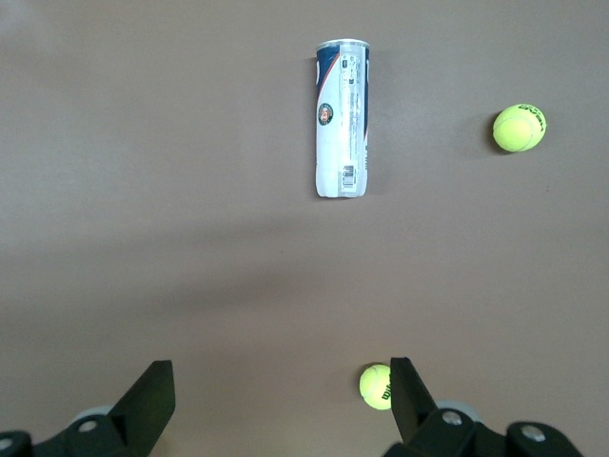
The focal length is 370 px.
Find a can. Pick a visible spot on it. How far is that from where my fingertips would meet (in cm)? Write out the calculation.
Where the fingertips would meet: pixel (282, 364), depth ≈ 16.4 cm
Can: pixel (343, 59), depth ≈ 49.3 cm
Ahead = object depth - fingertip depth = 49.3 - 16.4 = 32.9 cm
Right of the fingertips ≈ 6.1 cm
Down from the fingertips ≈ -28.9 cm
Distance = √(ahead² + right² + down²) = √(32.9² + 6.1² + (-28.9)²) = 44.2 cm
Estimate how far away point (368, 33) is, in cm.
54.8
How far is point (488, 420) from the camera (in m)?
0.647
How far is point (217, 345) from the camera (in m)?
0.642
